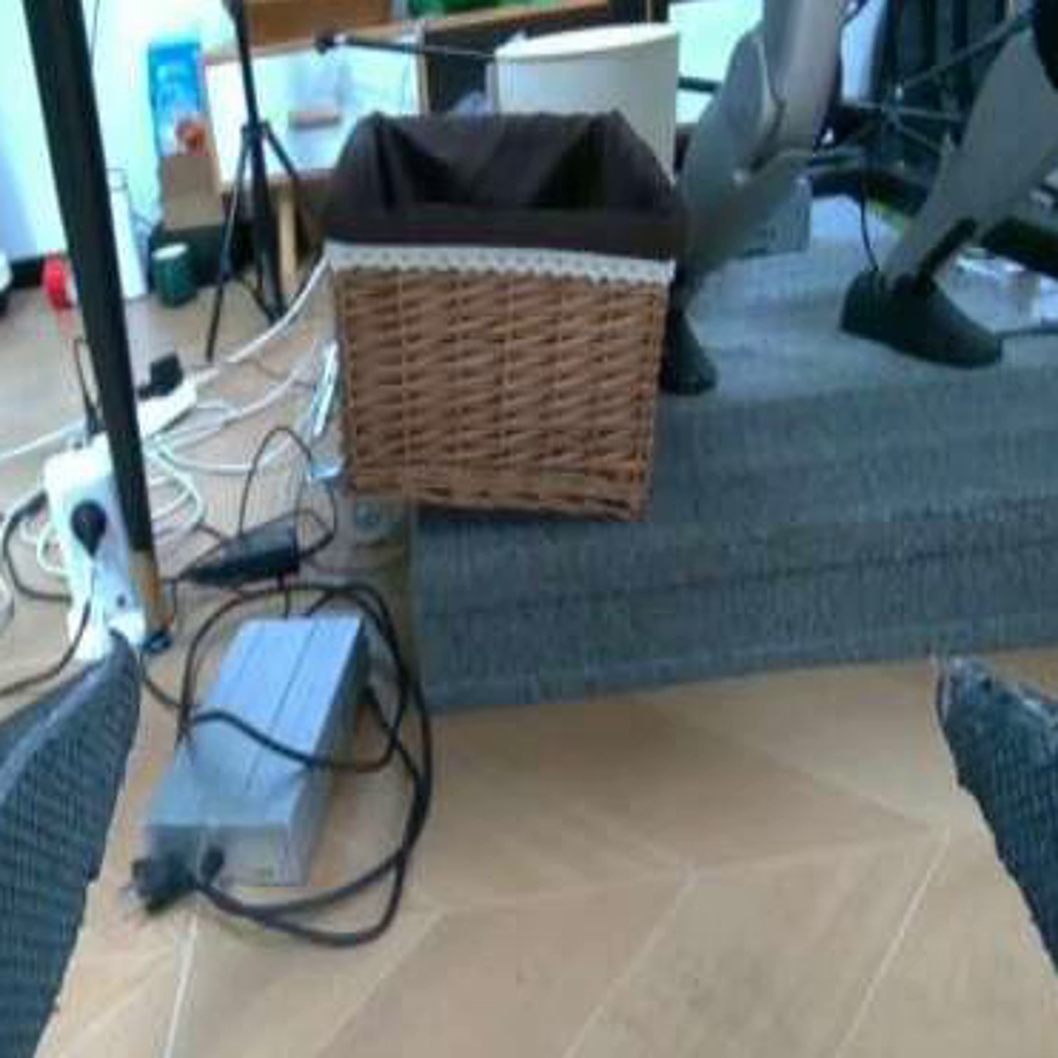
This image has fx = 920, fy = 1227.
Tell me how long the wicker basket is, end to end. Answer: 28.3cm
